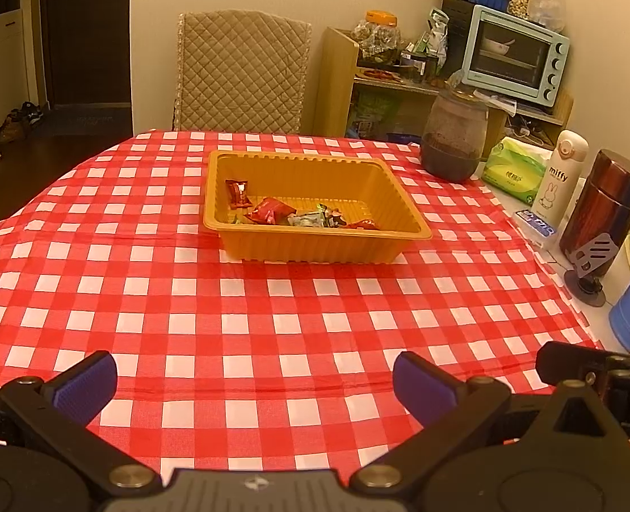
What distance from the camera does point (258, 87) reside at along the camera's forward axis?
4.369ft

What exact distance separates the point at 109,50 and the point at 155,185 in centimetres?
276.8

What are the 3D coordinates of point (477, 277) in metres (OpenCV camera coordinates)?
(0.233, 0.031, 0.573)

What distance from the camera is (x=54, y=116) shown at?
2693 millimetres

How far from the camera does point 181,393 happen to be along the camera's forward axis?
0.358 metres

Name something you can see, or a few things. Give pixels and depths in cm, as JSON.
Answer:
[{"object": "checked cloth", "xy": [243, 324], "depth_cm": 44.1}, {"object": "orange tray", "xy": [307, 250], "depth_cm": 51.7}]

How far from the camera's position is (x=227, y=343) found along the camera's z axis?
41.7 cm

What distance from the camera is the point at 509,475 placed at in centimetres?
5.9

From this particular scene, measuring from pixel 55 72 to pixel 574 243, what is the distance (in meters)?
3.516

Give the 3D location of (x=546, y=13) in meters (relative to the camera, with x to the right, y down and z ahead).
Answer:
(0.919, -0.900, 1.241)

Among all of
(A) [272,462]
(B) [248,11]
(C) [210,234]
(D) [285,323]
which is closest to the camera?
(A) [272,462]

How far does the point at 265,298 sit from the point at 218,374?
4.66 inches

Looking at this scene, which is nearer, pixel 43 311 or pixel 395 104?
pixel 43 311

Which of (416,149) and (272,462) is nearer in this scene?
(272,462)

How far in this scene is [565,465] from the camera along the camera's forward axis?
5.9 centimetres

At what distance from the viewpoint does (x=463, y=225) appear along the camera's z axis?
2.240 feet

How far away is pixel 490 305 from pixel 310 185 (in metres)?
0.326

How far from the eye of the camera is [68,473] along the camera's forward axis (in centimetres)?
5.3
